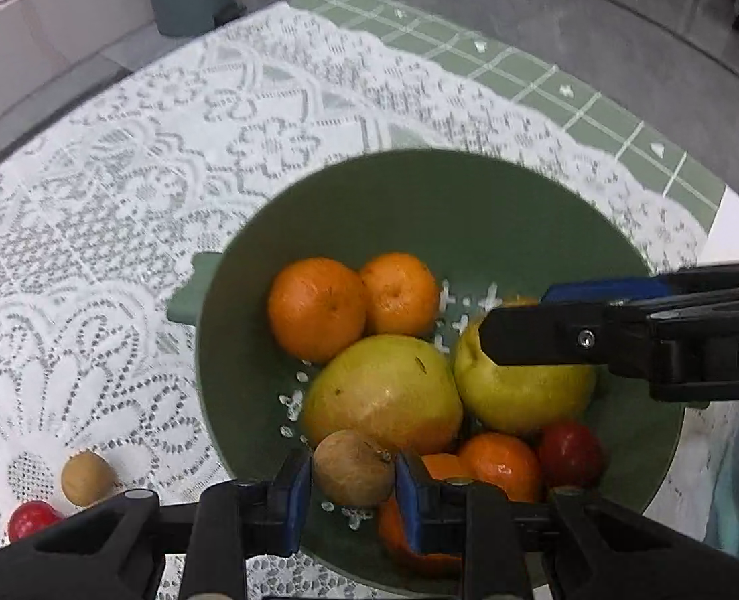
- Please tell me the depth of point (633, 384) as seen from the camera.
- 202mm, roughly.
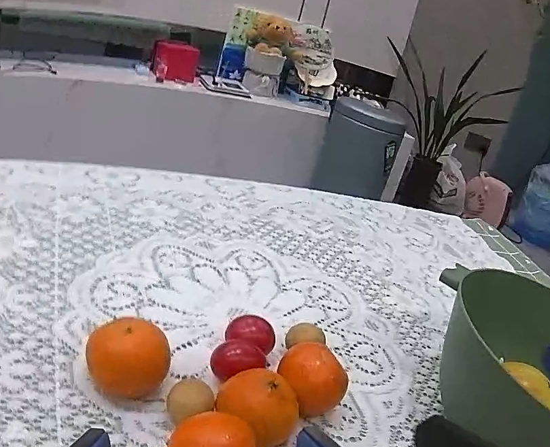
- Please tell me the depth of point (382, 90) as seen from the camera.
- 2117mm, roughly.
